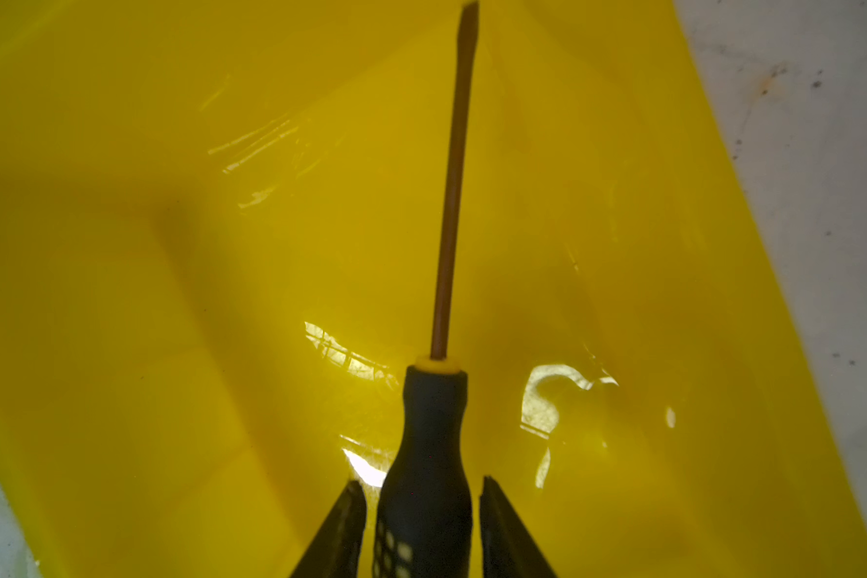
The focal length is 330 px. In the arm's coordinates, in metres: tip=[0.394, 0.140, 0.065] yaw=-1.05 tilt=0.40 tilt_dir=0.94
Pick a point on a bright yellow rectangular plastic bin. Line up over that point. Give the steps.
Bright yellow rectangular plastic bin: at (202, 153)
Where the gripper would land: (418, 493)
Error right in the image ≈ -0.089 m
Error up in the image ≈ 0.102 m
Image right, in the arm's axes = (cos(yaw), sin(yaw)) = (cos(-1.05), sin(-1.05)) = (0.498, -0.867)
Image up, in the arm's axes = (-sin(yaw), cos(yaw)) = (0.867, 0.498)
Move = error right · image right + error up · image up = -0.089 · (0.498, -0.867) + 0.102 · (0.867, 0.498) = (0.044, 0.128) m
Goal = tip + move = (0.394, 0.140) + (0.044, 0.128) = (0.438, 0.268) m
Distance to move = √(0.044² + 0.128²) = 0.135 m
Lined up before the move (within 0.02 m)? 0.135 ≥ 0.02, so no
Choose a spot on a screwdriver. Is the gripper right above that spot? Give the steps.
Screwdriver: at (424, 504)
Where the gripper would land: (418, 493)
Error right in the image ≈ 0.005 m
Error up in the image ≈ 0.011 m, after correcting for the viewing angle (in raw pixels, the point is below the landing spot)
Image right, in the arm's axes = (cos(yaw), sin(yaw)) = (cos(-1.05), sin(-1.05)) = (0.498, -0.867)
Image up, in the arm's axes = (-sin(yaw), cos(yaw)) = (0.867, 0.498)
Move = error right · image right + error up · image up = 0.005 · (0.498, -0.867) + 0.011 · (0.867, 0.498) = (0.012, 0.001) m
Goal = tip + move = (0.394, 0.140) + (0.012, 0.001) = (0.406, 0.141) m
Distance to move = √(0.012² + 0.001²) = 0.012 m
Lined up (within 0.02 m)? 0.012 < 0.02, so yes
